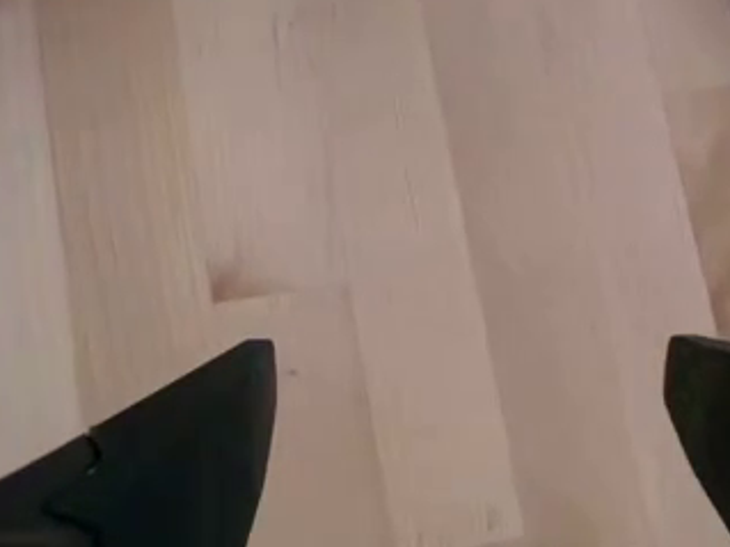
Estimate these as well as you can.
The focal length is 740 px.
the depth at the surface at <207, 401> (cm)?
8.4 centimetres
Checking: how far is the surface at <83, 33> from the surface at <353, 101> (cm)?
9.9 centimetres
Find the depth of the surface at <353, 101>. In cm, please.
27.9 centimetres
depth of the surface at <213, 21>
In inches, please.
10.9 inches
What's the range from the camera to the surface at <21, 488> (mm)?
66 millimetres
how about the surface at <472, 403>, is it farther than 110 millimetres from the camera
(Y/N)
Y
